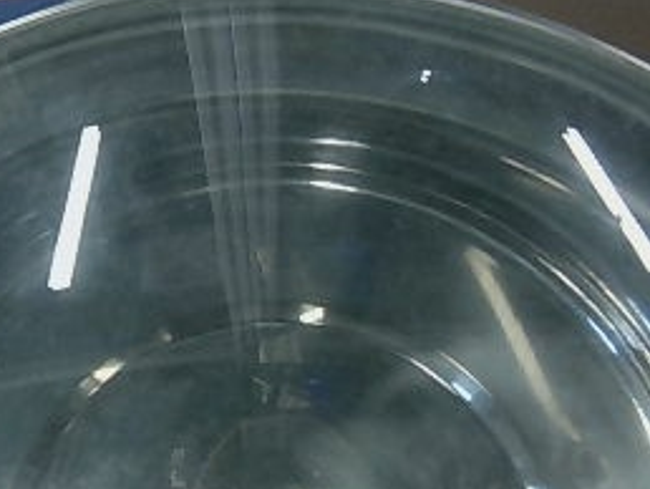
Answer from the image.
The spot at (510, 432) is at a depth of 0.25m.
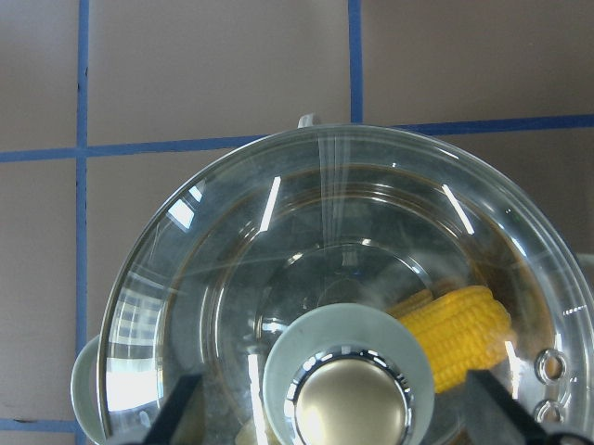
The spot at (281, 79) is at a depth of 0.36m.
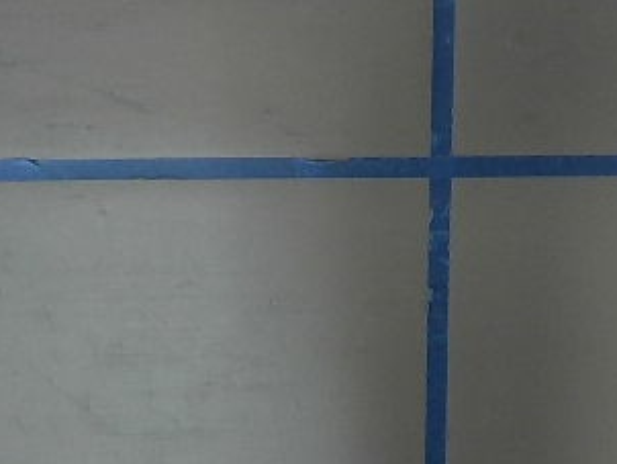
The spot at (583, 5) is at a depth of 0.42m.
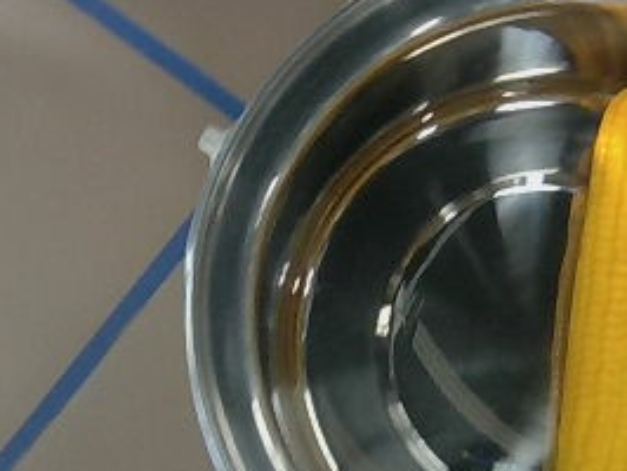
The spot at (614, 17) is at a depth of 0.36m.
